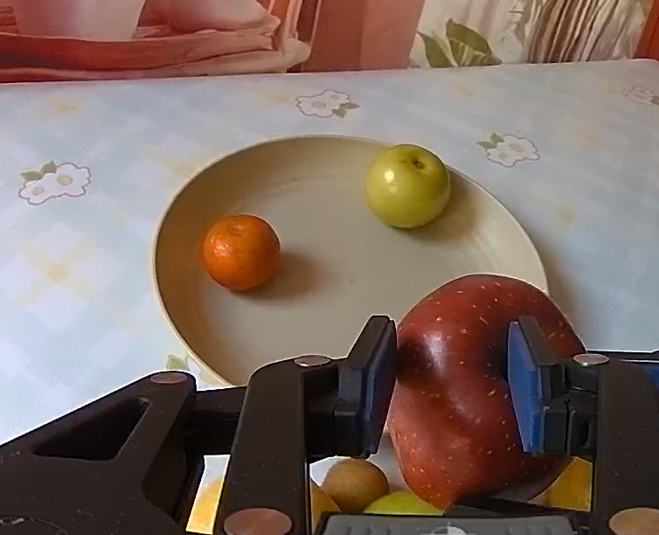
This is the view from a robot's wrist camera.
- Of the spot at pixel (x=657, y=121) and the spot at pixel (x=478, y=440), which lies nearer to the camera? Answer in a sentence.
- The spot at pixel (x=478, y=440) sits closer.
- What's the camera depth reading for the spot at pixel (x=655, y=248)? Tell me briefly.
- 39.5 cm, roughly.
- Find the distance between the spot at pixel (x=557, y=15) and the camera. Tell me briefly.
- About 63.8 cm.
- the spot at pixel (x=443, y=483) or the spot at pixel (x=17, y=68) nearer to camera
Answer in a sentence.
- The spot at pixel (x=443, y=483) is the nearer one.
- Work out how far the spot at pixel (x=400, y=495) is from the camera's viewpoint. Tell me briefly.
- About 22.7 cm.
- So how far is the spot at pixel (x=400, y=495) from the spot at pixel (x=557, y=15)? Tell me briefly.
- Estimated: 58.5 cm.
